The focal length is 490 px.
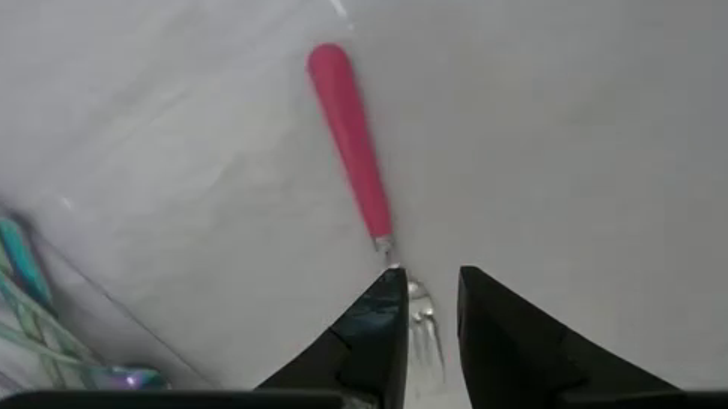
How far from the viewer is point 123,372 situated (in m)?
0.286

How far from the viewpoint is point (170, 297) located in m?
0.277

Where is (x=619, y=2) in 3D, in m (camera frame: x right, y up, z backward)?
(0.116, 0.091, -0.215)

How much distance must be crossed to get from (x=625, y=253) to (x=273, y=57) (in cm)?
21.1

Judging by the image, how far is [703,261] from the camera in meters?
0.259

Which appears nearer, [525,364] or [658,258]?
[525,364]

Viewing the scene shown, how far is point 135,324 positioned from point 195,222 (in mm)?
76

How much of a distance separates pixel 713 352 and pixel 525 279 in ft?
0.426

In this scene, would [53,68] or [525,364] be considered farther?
[53,68]

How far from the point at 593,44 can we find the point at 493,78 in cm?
4.8

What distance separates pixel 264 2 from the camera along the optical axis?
0.722 feet

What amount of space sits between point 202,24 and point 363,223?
122mm

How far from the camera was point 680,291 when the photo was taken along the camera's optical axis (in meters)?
0.266

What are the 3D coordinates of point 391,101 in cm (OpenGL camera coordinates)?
(1.4, 5.0, -23.4)

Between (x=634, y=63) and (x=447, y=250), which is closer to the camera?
(x=634, y=63)

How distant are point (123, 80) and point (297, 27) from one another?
8.8 cm

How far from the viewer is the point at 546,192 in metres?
0.248

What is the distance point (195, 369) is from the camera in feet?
0.965

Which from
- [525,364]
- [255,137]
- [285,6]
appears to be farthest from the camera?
[255,137]

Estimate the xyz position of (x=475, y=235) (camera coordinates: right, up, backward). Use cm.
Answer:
(6.0, -1.7, -25.8)

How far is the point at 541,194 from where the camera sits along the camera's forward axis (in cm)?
24.9

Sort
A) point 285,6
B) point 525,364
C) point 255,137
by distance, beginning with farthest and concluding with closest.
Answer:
point 255,137 > point 285,6 > point 525,364

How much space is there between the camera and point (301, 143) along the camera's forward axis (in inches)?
9.56
